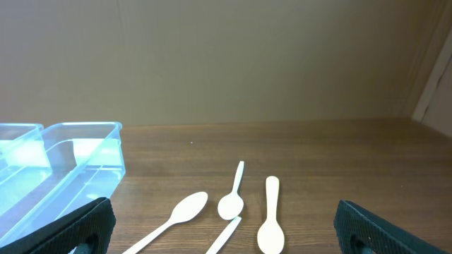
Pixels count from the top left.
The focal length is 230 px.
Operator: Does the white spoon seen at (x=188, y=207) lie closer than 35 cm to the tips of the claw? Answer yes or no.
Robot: yes
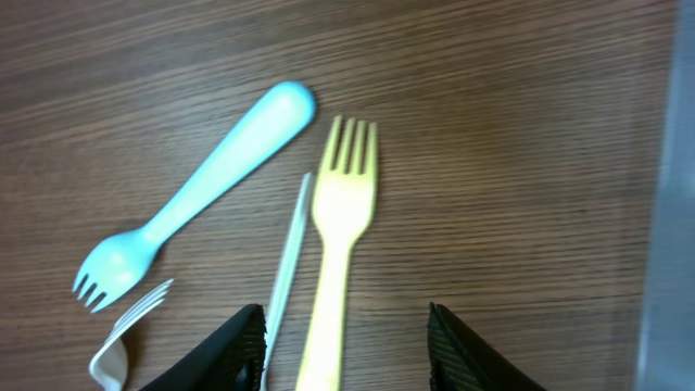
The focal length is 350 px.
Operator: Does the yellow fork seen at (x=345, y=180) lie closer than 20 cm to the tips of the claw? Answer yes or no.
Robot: yes
